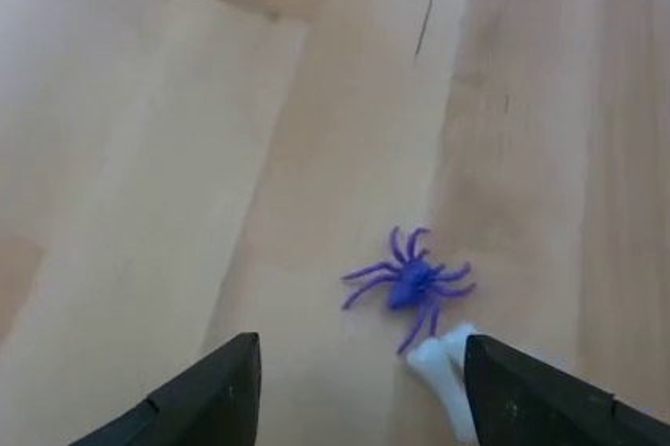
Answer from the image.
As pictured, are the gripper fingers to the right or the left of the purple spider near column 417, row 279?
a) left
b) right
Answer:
a) left
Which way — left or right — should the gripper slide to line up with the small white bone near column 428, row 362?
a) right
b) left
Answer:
a) right
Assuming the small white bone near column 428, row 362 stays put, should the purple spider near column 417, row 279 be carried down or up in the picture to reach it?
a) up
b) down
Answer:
b) down
